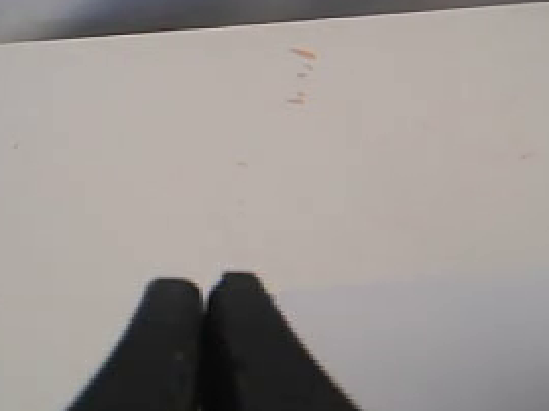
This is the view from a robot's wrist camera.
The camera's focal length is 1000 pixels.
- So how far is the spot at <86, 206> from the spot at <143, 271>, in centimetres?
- Around 6.7 cm.
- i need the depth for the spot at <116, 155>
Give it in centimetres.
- I'd estimate 55.9 cm.
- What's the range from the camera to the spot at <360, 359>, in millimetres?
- It's about 417 mm away.
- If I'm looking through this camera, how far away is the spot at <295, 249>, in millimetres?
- Maybe 481 mm.
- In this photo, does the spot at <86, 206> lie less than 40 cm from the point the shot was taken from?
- No
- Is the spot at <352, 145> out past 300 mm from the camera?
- Yes
